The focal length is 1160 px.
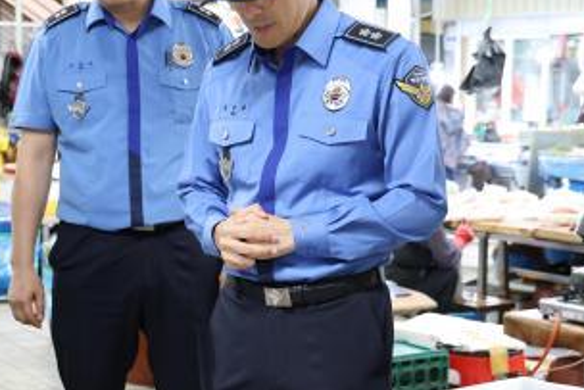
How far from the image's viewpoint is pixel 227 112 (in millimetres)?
2640

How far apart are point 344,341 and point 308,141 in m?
0.43

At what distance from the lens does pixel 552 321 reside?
4.86 m

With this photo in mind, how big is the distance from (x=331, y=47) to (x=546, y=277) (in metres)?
4.92

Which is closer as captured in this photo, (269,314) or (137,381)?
(269,314)

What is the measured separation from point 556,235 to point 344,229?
4.56m

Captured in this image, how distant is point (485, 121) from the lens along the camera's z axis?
1368cm

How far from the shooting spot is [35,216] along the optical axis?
10.7ft

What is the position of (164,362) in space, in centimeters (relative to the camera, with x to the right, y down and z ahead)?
(-35, 46, 314)

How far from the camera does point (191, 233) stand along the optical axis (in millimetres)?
3117

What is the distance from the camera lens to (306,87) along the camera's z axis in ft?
8.27

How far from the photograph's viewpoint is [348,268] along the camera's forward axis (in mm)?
2433

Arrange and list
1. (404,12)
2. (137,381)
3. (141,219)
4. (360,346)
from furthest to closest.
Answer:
(404,12)
(137,381)
(141,219)
(360,346)

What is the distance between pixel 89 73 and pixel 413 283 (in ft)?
11.0

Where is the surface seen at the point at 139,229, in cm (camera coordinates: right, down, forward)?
(-41, 9, 309)

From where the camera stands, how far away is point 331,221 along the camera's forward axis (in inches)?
93.9

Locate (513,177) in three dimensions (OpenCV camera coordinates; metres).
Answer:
(2.09, -0.16, 11.21)

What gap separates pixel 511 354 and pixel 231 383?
2.70 meters

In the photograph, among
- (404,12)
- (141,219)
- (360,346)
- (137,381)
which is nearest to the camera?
(360,346)

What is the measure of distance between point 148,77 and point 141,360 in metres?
3.21

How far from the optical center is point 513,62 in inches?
548

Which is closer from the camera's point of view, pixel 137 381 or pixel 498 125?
pixel 137 381

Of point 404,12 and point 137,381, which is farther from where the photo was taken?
point 404,12
